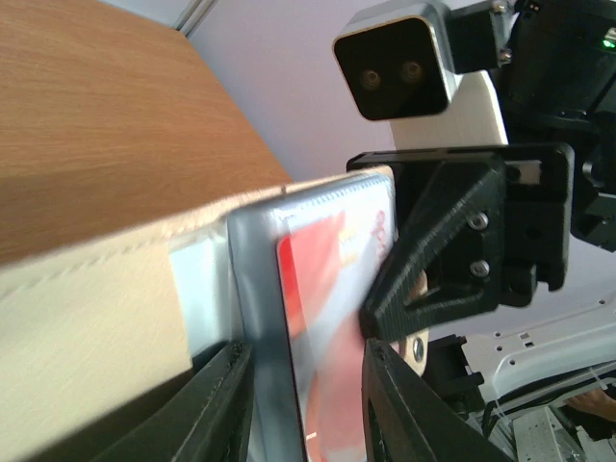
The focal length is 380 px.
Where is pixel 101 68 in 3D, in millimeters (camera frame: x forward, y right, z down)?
(495, -270, -211)

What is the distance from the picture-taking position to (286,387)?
0.096 m

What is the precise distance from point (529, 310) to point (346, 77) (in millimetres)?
675

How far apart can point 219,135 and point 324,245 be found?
1.900 feet

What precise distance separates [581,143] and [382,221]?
168 mm

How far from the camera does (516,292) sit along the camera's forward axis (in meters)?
0.162

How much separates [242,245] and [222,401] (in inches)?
1.31

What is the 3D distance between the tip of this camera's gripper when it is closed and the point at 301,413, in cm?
1.6

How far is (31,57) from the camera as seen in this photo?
1.356 ft

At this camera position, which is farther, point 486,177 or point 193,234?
point 486,177

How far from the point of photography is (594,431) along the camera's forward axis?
1.141m

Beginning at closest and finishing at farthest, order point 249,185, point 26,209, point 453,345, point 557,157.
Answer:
1. point 557,157
2. point 26,209
3. point 453,345
4. point 249,185

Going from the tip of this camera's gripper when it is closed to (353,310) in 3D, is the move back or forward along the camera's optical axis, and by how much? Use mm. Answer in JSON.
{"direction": "forward", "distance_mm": 20}

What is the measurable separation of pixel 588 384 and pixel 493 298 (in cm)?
69.3

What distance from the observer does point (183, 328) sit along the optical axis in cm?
7.9

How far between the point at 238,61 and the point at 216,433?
0.807m

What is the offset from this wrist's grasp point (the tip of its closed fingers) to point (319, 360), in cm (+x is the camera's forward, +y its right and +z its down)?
(0.7, 0.3, 0.2)

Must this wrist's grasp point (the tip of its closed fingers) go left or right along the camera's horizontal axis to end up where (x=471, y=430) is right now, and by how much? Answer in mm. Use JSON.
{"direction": "right", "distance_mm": 24}

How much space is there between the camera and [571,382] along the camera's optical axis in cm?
66.2

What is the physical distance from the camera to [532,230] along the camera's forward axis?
0.161 metres

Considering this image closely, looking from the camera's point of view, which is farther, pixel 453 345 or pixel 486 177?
pixel 453 345

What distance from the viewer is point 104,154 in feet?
1.345

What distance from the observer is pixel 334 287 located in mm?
106

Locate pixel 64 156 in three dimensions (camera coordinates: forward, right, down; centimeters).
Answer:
(36.8, -23.7, -7.1)

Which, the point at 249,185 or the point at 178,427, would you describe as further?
the point at 249,185

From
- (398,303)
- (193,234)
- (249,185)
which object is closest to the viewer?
(193,234)

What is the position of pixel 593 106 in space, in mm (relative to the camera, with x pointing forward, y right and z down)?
(198, 153, -65)
